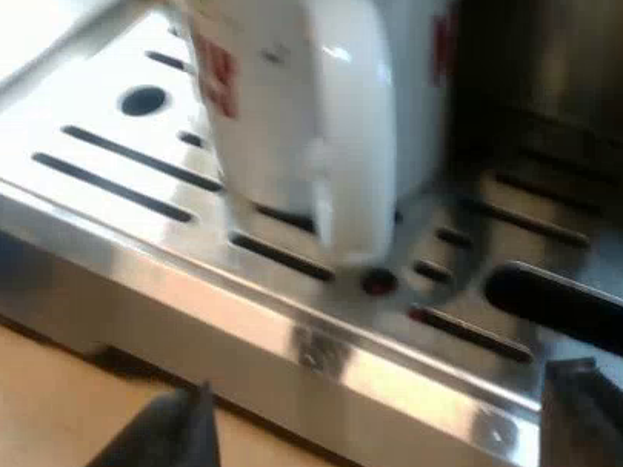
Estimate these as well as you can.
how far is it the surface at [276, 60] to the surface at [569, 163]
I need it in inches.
4.5 inches
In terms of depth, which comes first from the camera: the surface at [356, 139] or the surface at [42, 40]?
the surface at [356, 139]
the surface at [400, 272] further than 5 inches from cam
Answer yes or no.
yes
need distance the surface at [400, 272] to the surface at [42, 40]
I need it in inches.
7.4 inches
